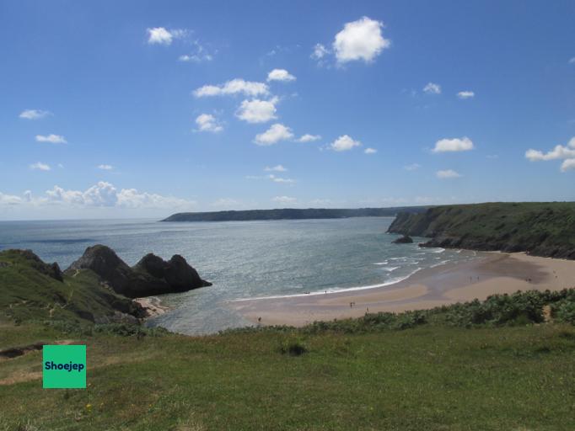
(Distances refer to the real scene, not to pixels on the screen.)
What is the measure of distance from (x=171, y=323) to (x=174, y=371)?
28975 millimetres

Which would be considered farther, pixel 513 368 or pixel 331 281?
pixel 331 281

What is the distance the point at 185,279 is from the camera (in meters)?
63.9

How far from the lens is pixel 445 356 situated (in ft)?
56.8

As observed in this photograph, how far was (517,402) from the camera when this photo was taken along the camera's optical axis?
11.3 meters

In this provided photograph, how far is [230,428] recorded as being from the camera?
10062mm

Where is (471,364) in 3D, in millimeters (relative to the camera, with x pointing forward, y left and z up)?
(16016, -7563, -6109)

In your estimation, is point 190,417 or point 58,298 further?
point 58,298

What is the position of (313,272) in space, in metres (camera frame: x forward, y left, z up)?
(72.81, -4.80, -10.62)

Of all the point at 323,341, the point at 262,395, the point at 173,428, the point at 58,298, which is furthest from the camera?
the point at 58,298

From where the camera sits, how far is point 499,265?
76.1m

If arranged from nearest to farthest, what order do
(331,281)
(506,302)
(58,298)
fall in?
(506,302) < (58,298) < (331,281)

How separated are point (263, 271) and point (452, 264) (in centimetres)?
3831

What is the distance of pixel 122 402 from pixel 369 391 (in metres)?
7.84

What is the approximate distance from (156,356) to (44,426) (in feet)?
28.3

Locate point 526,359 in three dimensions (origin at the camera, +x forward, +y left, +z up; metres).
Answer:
(16.06, -9.84, -5.95)

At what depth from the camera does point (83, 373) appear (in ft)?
27.0

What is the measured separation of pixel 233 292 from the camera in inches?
2306

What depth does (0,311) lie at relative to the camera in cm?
2930

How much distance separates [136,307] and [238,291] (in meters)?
15.4

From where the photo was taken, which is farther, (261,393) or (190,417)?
(261,393)

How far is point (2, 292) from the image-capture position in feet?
111

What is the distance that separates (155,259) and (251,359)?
5133 centimetres
